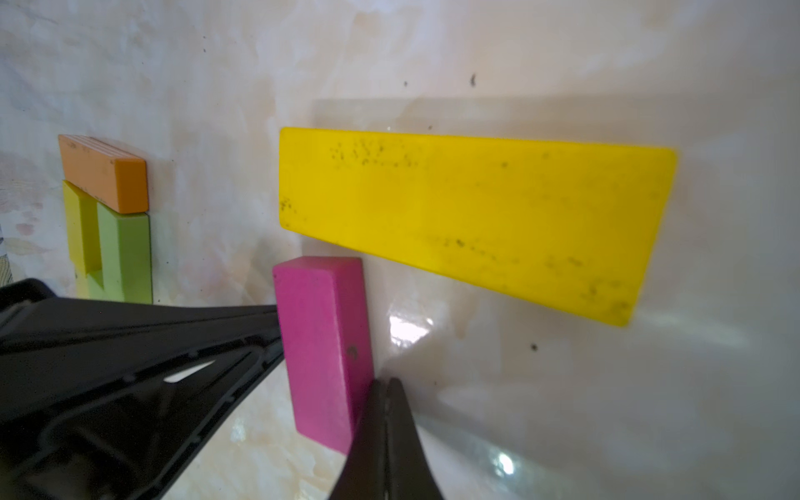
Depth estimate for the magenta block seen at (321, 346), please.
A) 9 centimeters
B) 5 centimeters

A

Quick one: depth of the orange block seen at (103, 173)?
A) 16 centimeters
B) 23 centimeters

A

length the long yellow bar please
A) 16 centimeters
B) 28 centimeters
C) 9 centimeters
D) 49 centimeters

C

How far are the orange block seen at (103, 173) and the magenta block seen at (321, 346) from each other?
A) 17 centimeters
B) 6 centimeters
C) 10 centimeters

A

